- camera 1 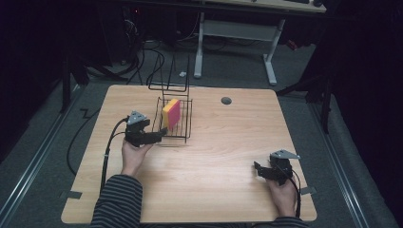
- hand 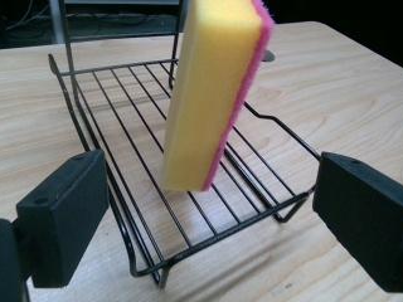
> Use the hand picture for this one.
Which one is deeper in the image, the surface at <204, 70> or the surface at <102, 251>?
the surface at <102, 251>
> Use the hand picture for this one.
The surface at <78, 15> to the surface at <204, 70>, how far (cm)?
193.0 centimeters
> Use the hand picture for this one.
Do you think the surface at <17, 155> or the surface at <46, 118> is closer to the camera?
the surface at <17, 155>
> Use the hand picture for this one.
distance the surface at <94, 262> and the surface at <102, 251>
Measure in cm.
0.8 centimeters
